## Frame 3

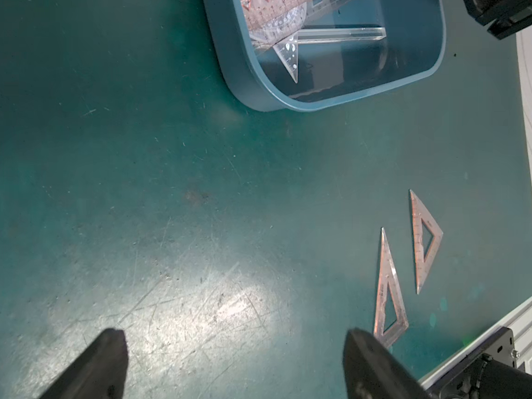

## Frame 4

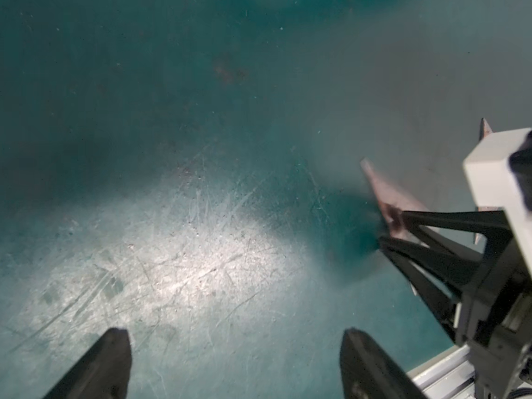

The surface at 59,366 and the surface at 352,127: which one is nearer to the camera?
the surface at 59,366
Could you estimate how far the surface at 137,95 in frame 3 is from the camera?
21.9 cm
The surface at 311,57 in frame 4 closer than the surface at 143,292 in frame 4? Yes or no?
no
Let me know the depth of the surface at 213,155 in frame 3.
25.5 cm
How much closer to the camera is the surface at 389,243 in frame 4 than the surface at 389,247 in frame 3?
12.1 cm
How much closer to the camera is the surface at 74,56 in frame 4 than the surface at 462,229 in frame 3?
32.7 cm
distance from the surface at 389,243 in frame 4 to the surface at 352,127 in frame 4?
9.2 cm
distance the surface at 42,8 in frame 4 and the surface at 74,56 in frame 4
2.3 cm
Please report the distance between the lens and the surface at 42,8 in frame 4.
12.9 cm
